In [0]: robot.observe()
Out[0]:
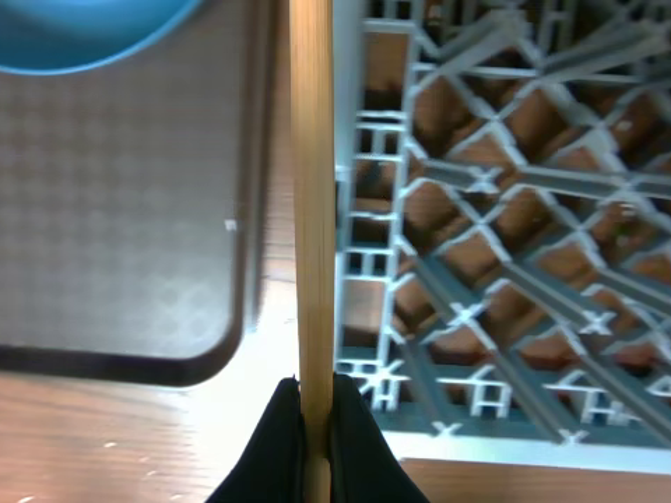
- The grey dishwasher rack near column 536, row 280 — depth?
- 22.8cm
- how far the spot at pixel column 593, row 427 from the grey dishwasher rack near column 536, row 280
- 11.8cm
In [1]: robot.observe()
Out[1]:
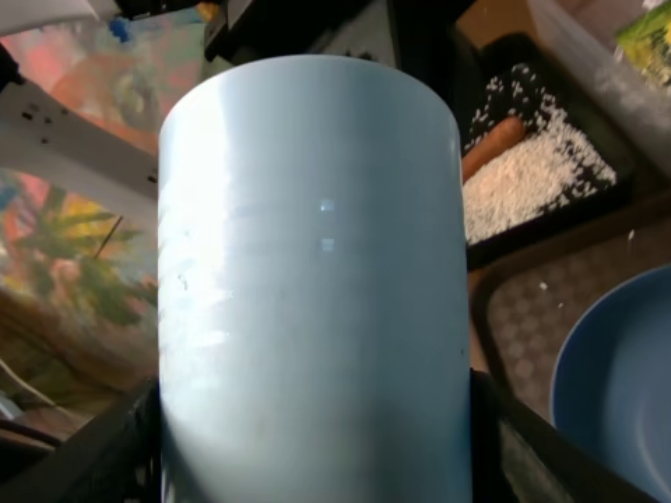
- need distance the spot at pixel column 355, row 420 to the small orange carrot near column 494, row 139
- 46.4cm
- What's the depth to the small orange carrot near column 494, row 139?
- 48.2cm
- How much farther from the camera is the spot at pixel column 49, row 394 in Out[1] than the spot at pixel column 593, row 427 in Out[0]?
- 117.5cm
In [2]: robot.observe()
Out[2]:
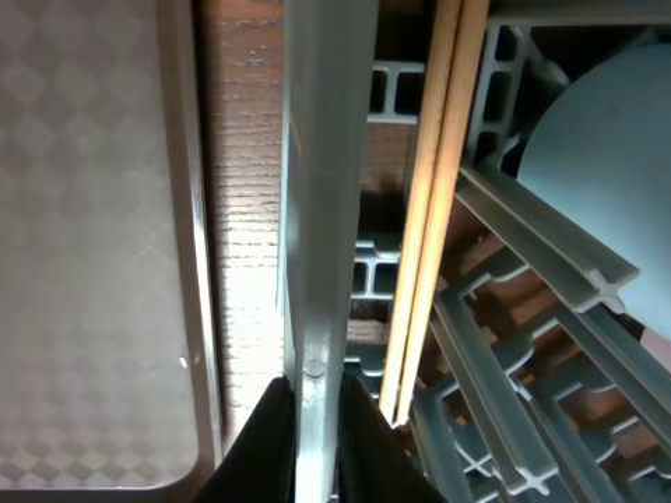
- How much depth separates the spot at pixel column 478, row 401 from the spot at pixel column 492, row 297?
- 6.1cm
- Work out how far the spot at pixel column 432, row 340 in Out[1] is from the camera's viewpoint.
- 8.1cm
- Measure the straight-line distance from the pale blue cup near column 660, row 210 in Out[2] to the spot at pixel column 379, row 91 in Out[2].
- 8.2cm
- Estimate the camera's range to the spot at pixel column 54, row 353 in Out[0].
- 27.4cm
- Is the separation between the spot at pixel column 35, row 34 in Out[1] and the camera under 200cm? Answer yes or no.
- Yes
